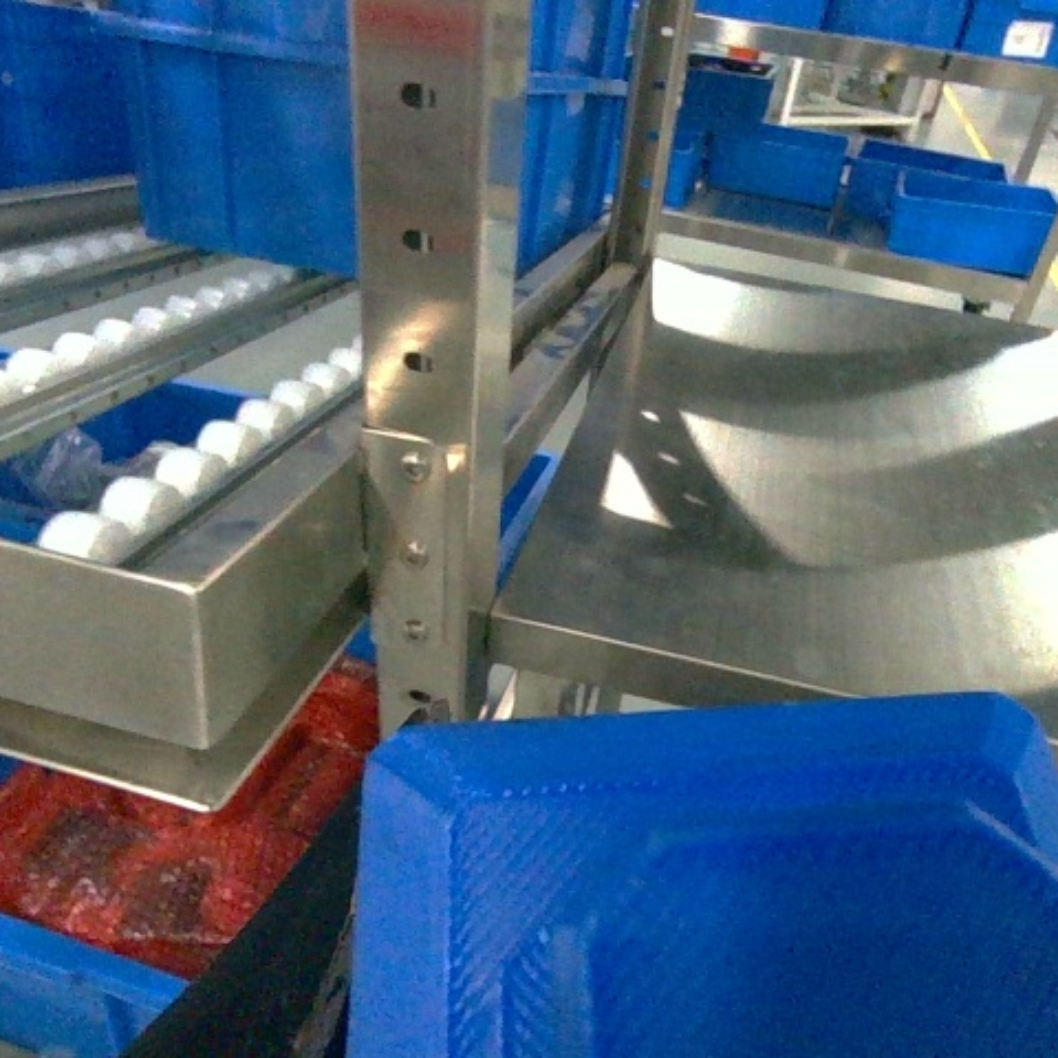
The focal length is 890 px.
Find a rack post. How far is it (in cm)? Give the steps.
Position in the image: (428, 333)
Edges: (362, 368), (508, 368)
Size in the image = 508 - 362 = 146 px
Actual size ≈ 6.1 cm
Distance from the camera = focal length * actual size / size in the image = 890 * 6.1 / 146 = 37.2 cm
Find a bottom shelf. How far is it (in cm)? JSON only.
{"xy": [93, 631], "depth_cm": 28.6}
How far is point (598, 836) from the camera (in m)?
0.071
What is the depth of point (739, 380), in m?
0.754
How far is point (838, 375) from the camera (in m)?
0.783
